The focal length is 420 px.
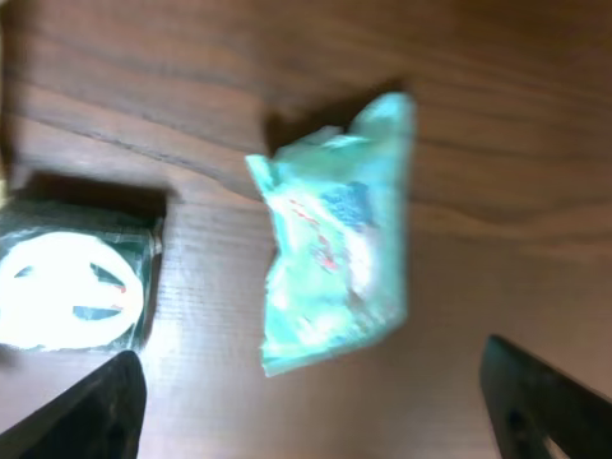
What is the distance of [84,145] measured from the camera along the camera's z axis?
6.70 inches

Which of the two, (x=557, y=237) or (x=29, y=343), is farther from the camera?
(x=557, y=237)

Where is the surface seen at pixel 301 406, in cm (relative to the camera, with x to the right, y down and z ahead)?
(-0.3, 11.2, 26.1)

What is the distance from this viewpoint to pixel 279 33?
0.549ft

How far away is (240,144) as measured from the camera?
18.3 cm

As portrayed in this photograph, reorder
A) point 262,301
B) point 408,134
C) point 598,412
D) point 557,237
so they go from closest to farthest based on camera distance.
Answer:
point 598,412 → point 408,134 → point 262,301 → point 557,237

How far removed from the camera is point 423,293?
24.2 cm

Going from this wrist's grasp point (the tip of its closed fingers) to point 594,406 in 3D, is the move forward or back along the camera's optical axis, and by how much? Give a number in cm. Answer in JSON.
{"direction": "back", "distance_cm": 3.1}

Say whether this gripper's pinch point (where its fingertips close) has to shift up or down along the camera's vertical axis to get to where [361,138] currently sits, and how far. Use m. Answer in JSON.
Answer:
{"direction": "up", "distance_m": 0.072}

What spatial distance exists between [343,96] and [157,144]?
0.275 feet

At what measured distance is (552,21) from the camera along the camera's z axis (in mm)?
188

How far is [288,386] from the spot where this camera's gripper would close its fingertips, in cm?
16.9

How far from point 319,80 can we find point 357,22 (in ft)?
0.09

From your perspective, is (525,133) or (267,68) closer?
(267,68)

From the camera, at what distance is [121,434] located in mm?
80

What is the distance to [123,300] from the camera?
17.8 centimetres

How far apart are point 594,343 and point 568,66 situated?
20.2 cm

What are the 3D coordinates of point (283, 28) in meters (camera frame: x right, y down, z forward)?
(-0.009, -0.081, 0.167)

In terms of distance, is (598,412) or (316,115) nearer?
(598,412)

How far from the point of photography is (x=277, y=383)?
0.817 feet

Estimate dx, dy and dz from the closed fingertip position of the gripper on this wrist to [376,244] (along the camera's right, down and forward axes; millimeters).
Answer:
(32, -28, 86)

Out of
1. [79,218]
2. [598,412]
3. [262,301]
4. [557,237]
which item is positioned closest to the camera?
[598,412]

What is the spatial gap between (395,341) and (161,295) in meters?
0.14

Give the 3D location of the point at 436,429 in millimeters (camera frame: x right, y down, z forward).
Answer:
(95, 145, 300)

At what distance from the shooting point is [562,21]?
189 millimetres

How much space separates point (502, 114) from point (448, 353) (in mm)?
152

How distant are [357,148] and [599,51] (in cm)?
13.7
